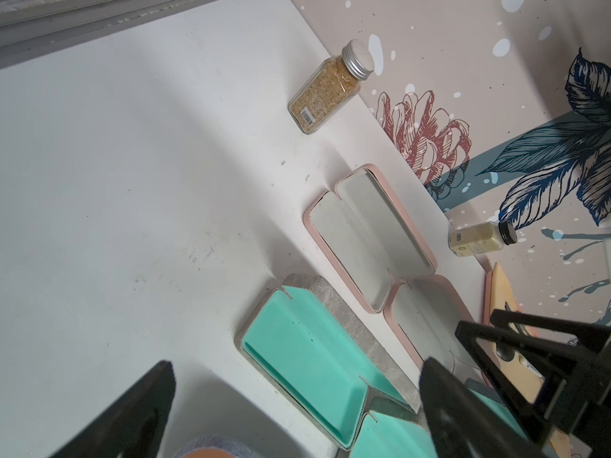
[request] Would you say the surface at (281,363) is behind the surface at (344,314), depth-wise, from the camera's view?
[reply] yes
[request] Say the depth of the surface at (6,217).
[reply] roughly 165 mm
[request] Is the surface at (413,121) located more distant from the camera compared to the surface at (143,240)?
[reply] yes
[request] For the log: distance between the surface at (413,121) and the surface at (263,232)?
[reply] roughly 422 mm
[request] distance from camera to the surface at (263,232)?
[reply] roughly 286 mm
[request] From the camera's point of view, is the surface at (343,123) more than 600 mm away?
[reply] no
